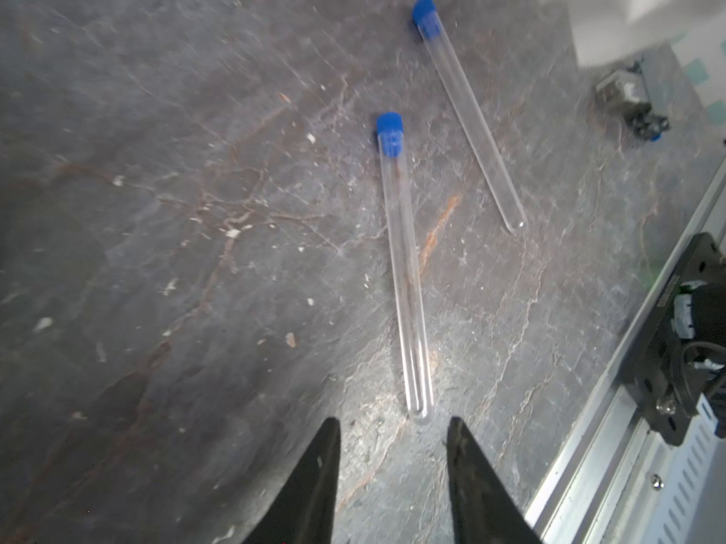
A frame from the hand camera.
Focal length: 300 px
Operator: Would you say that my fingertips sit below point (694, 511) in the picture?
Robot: No.
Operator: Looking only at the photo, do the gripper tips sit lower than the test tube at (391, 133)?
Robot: Yes.
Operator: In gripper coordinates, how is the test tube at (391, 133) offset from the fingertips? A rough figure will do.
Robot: It's 0 cm to the right, 7 cm up and 12 cm forward.
